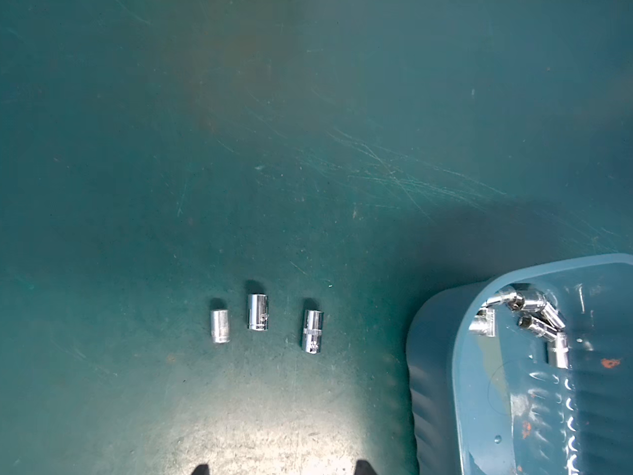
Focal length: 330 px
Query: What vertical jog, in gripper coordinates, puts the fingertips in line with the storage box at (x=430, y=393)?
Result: Down 62 millimetres
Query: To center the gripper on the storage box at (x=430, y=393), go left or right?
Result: Right
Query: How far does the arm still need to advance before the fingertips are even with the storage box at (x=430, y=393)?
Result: 80 millimetres
